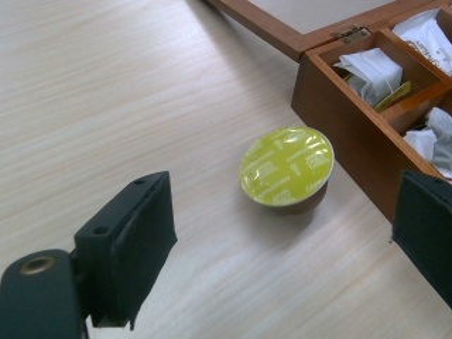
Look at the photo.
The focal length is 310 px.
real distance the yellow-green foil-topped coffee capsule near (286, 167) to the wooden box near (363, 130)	5.1 cm.
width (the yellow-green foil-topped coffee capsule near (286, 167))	5.0 cm.
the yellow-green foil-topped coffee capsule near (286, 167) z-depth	16.7 cm.
